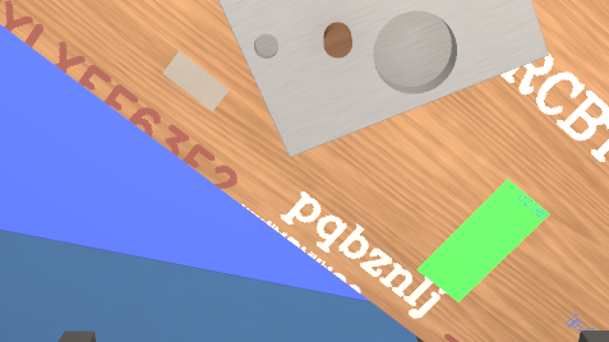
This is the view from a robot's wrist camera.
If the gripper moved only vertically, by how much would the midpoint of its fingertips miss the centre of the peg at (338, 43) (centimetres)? 2.6 cm
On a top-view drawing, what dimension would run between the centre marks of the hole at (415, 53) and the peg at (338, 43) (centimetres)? 4.2 cm
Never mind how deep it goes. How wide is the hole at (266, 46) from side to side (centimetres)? 1.3 cm
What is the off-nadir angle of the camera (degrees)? 20 deg
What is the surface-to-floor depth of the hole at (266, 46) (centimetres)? 0.8 cm
